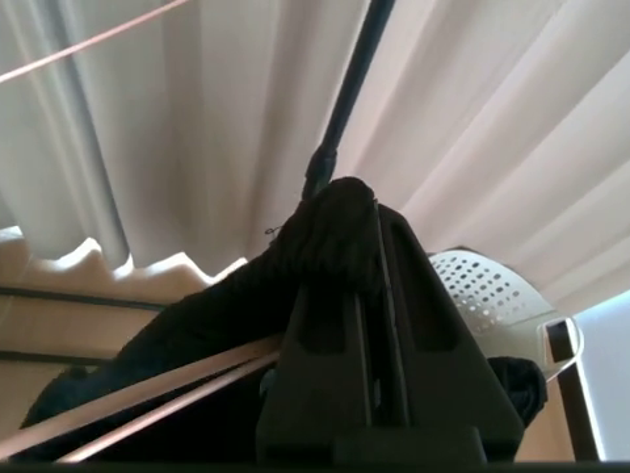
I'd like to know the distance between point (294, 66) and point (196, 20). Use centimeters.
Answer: 15.6
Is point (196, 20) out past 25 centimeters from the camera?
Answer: yes
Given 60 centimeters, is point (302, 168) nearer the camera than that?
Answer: no
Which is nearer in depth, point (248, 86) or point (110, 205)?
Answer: point (248, 86)
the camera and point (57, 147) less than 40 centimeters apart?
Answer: no
